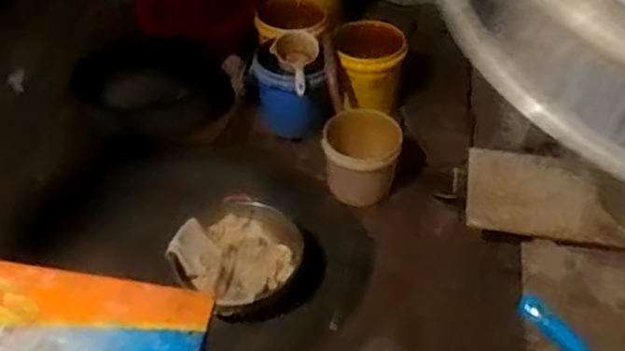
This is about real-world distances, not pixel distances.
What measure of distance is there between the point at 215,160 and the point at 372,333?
95.3 centimetres

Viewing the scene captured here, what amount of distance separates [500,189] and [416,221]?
271mm

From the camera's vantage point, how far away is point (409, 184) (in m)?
2.401

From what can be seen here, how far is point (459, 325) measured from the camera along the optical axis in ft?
5.904

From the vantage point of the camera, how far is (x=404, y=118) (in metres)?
2.473

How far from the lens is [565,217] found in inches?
74.28

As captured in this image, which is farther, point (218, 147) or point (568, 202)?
point (218, 147)

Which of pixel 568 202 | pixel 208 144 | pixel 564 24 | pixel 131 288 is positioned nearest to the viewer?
pixel 564 24

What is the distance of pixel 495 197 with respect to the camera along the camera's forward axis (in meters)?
1.971

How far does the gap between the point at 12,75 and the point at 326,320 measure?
1682mm

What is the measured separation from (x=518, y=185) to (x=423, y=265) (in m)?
0.394

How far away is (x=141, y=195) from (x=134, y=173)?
0.088 meters

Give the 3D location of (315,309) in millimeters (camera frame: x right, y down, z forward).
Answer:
(9, 358, 1769)

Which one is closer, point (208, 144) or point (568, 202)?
point (568, 202)

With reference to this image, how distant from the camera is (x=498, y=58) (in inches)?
18.42

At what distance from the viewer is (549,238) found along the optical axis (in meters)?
1.843

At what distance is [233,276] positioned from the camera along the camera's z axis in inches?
67.74

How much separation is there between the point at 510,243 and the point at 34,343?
4.632 ft

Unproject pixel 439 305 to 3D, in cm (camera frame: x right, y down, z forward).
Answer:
(35.3, 36.1, 183.3)

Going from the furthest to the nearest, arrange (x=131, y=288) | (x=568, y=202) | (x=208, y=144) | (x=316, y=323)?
(x=208, y=144)
(x=568, y=202)
(x=316, y=323)
(x=131, y=288)

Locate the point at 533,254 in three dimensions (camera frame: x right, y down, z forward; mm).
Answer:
(609, 218, 1827)

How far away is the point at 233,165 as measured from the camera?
2.424 metres

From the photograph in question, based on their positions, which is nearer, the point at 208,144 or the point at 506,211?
the point at 506,211
